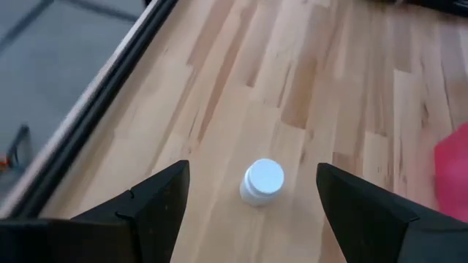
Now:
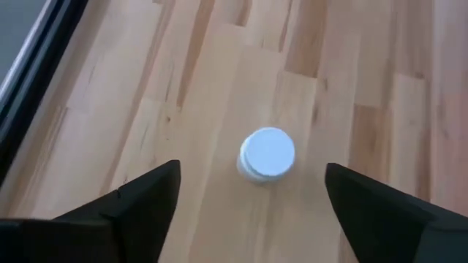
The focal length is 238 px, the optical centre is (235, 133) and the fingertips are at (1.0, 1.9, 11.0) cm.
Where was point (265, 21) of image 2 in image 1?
[268, 84]
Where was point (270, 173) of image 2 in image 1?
[266, 190]
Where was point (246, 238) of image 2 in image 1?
[242, 251]
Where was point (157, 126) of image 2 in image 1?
[180, 156]
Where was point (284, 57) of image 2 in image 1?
[280, 111]
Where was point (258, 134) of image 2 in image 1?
[258, 162]
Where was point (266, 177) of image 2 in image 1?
[262, 194]
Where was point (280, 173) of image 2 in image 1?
[273, 192]
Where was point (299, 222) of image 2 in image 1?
[286, 241]
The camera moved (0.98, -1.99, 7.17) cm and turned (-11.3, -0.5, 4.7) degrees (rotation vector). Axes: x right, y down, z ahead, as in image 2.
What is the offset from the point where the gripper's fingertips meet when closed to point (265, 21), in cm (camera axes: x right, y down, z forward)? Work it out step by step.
Same point in image 1: (268, 84)
Lens distortion: small
With the camera's turn undone = (268, 84) rotated by (11.3, 0.5, -4.7) degrees = (266, 29)
Disparity in y = 29 - 21 = 8 px, too small to triangulate
Estimated depth ≈ 27.6 cm
Right of the camera = (x - centre x) * depth / focal length = (265 - 235) * 27.6 / 238 = 3.5 cm
Down from the camera = (y - centre y) * depth / focal length = (21 - 133) * 27.6 / 238 = -13.0 cm
Offset = (right, down, depth) - fingertips = (3.5, -13.0, 27.6) - (1.0, 1.9, 11.0) = (2.5, -14.9, 16.6) cm
Is that point where the fingertips would close? no
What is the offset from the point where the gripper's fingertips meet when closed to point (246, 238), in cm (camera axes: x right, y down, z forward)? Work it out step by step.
Same point in image 1: (242, 251)
Lens distortion: small
With the camera's turn undone = (242, 251) rotated by (11.3, 0.5, -4.7) degrees = (251, 196)
Disparity in y = 196 - 238 = -42 px
Pixels from centre = 196 - 133 = 63 px
Depth = (focal length * move down - pixels from centre * move ahead) / disparity = (238 * (-1.99) - 63 * 7.17) / (-42) = (-473.62 - 451.71) / (-42) = -925.33 / (-42) = 22.0 cm
Right of the camera = (x - centre x) * depth / focal length = (246 - 235) * 22.0 / 238 = 1.0 cm
Down from the camera = (y - centre y) * depth / focal length = (238 - 133) * 22.0 / 238 = 9.7 cm
Offset = (right, down, depth) - fingertips = (1.0, 9.7, 22.0) - (1.0, 1.9, 11.0) = (0.0, 7.8, 11.0) cm
Is that point where the fingertips would close? no
